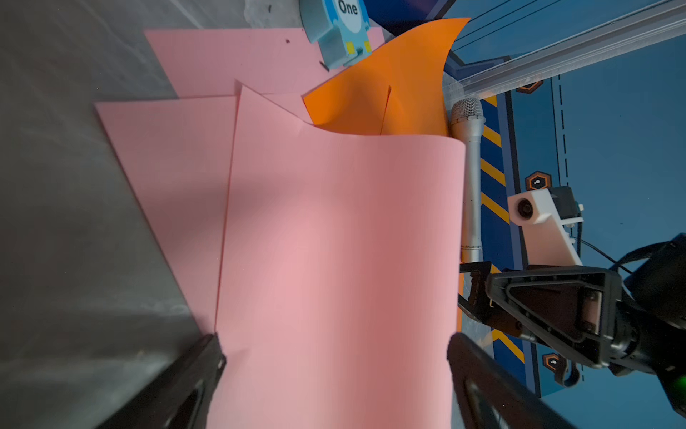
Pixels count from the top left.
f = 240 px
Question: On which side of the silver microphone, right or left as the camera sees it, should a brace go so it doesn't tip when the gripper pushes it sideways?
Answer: Right

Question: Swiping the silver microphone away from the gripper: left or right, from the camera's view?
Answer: Right

